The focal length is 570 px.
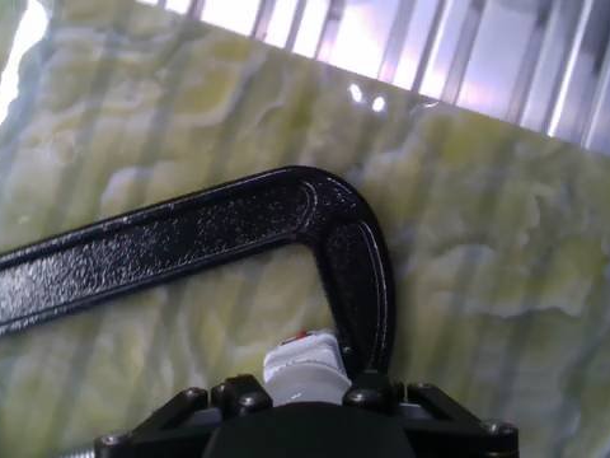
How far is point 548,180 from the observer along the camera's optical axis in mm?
333

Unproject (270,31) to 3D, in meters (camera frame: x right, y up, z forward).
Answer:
(-0.021, 0.118, 0.342)

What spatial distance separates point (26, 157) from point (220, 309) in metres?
0.145

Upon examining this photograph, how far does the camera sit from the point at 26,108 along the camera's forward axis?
343mm

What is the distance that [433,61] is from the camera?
0.338 metres

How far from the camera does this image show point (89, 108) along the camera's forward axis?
13.48 inches

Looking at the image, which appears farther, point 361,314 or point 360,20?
point 360,20

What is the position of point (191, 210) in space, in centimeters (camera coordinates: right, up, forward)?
(-6.4, 1.0, 32.7)

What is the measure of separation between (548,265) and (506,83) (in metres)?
0.110

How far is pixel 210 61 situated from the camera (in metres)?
0.341

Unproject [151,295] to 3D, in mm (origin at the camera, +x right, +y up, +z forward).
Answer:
(-89, -39, 339)

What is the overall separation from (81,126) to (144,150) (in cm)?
3.9

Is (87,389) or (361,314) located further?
(87,389)

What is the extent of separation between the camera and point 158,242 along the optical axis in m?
0.327

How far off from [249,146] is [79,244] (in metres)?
0.111

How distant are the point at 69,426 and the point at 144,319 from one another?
0.075 metres

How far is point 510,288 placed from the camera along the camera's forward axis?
33.3cm

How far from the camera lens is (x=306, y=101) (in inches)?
13.33

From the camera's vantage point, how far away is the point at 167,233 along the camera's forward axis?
0.327m

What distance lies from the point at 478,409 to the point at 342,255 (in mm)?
120

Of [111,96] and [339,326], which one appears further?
[111,96]
